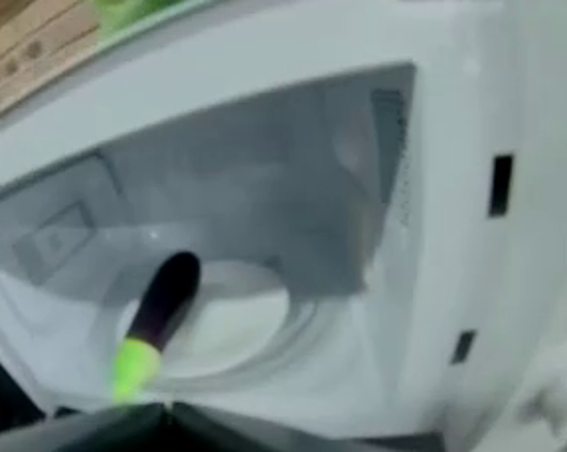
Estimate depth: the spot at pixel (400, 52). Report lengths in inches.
It's roughly 3.5in from the lens.

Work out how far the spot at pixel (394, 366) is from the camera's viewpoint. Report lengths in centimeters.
That's 16.2cm.

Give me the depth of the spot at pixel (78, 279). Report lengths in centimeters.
Approximately 27.0cm.

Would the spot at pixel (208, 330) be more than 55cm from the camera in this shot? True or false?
False.

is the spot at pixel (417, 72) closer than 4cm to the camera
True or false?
False.

